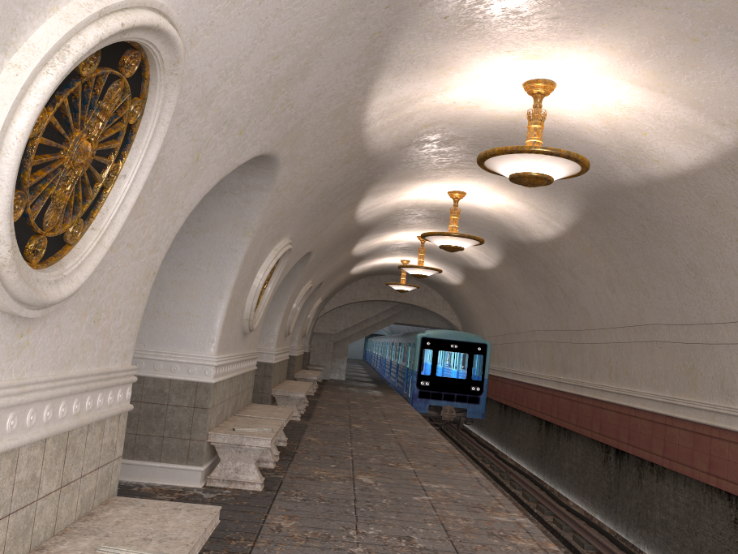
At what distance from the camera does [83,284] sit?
3.18 m

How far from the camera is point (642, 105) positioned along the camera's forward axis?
21.0 feet

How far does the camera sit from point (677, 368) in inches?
365

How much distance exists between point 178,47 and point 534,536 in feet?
16.8

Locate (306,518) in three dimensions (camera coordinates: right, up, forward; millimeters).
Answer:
(-523, -2014, 6009)

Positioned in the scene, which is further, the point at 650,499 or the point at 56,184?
the point at 650,499

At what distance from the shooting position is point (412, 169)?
31.4 feet

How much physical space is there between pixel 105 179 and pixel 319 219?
6.62 m

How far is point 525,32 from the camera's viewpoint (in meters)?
5.44

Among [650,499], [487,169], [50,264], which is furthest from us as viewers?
[650,499]

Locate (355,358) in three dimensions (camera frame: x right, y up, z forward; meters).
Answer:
(-1.17, -7.12, 63.15)

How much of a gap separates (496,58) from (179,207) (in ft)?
10.2

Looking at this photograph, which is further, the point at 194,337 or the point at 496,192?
the point at 496,192

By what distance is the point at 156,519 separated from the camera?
3668mm

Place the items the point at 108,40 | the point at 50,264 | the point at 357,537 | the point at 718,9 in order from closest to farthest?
the point at 108,40 < the point at 50,264 < the point at 718,9 < the point at 357,537

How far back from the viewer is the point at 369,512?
255 inches

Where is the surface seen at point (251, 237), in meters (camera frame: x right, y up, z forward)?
(-1.09, 0.37, 6.70)

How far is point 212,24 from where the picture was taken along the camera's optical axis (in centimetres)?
311

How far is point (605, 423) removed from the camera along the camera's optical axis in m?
11.7

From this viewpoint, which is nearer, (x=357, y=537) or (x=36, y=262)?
(x=36, y=262)

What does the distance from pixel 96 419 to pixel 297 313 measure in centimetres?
1148

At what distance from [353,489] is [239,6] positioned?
213 inches

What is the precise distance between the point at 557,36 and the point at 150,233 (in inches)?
138
